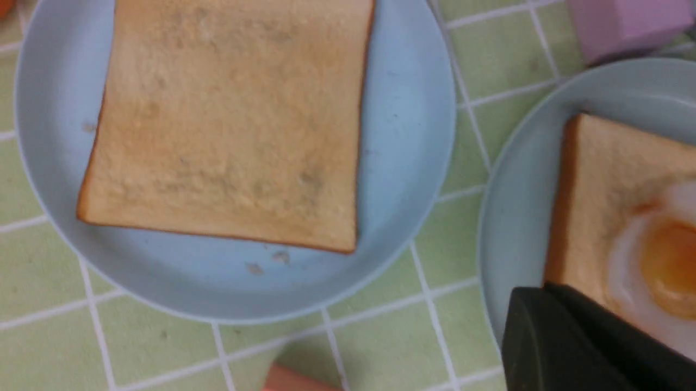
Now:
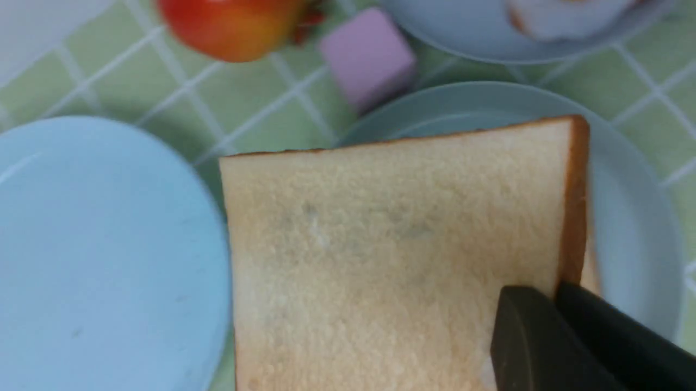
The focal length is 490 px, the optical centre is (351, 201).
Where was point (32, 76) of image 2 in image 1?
out of view
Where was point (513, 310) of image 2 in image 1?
on the gripper
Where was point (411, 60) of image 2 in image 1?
[689, 23]
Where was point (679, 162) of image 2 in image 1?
out of view
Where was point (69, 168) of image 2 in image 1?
out of view
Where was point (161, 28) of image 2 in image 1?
out of view
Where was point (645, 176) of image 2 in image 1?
out of view
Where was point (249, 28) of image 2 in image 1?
out of view
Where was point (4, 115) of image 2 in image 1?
out of view
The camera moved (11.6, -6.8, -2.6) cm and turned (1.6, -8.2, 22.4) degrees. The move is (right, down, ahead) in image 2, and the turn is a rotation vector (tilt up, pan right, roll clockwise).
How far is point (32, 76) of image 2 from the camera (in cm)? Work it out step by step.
In image 1: out of view, so can't triangulate
Depth by eye ≈ 29.7 cm
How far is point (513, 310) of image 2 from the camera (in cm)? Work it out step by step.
In image 1: it moves with the camera, so can't triangulate
Depth by eye ≈ 10.2 cm
